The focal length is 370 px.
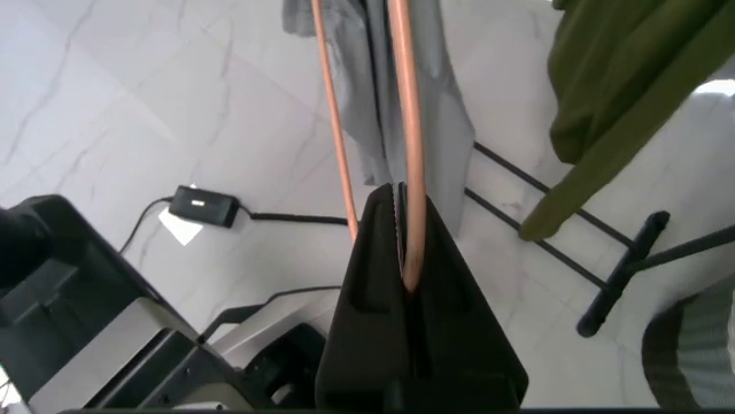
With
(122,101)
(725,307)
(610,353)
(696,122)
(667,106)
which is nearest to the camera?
(667,106)

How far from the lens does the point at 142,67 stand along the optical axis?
1.444m

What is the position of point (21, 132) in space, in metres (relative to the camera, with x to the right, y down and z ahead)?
(-1.296, -0.263, 1.371)

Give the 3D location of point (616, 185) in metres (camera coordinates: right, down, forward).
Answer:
(0.719, -0.050, 1.056)

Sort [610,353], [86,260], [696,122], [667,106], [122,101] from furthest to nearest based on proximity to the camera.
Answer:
[122,101] > [696,122] > [610,353] > [86,260] > [667,106]

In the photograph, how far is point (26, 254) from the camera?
407mm

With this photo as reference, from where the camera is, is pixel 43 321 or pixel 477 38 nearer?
pixel 43 321

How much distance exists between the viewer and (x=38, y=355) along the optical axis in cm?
38.8

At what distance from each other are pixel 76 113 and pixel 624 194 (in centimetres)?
189.0

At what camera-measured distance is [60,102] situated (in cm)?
141.3

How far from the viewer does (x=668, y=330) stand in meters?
0.808

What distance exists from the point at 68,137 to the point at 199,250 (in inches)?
28.62

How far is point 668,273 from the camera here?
0.955 m

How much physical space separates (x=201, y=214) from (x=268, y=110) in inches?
16.83

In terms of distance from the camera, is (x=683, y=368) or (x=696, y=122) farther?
(x=696, y=122)

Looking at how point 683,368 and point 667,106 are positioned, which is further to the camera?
point 683,368

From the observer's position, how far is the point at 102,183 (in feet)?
4.111

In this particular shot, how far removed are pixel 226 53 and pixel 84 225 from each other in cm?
116.4

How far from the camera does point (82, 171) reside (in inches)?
50.34

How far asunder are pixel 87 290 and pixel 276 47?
121.5 centimetres

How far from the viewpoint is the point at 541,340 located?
941 millimetres

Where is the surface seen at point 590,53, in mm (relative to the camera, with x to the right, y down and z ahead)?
(330, -220, 540)

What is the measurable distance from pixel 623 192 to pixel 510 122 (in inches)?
14.87
